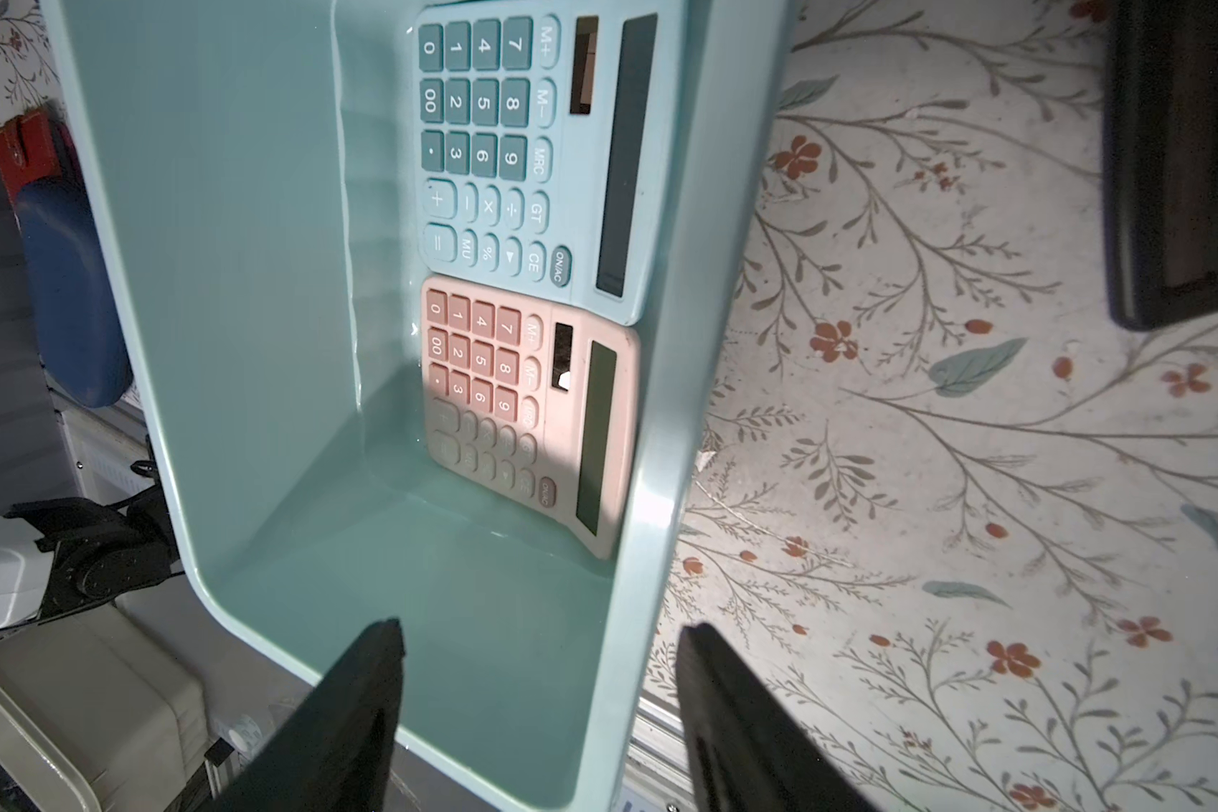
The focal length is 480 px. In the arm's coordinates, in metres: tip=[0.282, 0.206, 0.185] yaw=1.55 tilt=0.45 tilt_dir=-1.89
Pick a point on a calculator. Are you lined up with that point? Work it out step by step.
Calculator: at (548, 78)
Where the gripper would land: (692, 368)
Gap right in the image ≈ -0.069 m
Gap up in the image ≈ 0.124 m
Image right, in the arm's axes = (cos(yaw), sin(yaw)) = (cos(1.55), sin(1.55)) = (0.021, 1.000)
Image up, in the arm's axes = (-sin(yaw), cos(yaw)) = (-1.000, 0.021)
Move = gap right × image right + gap up × image up = -0.069 × (0.021, 1.000) + 0.124 × (-1.000, 0.021) = (-0.125, -0.066) m
Target = tip + move = (0.282, 0.206) + (-0.125, -0.066) = (0.157, 0.140) m
Length of the move = √((-0.125)² + (-0.066)²) = 0.141 m
Lined up (within 0.02 m)? 0.141 ≥ 0.02, so no
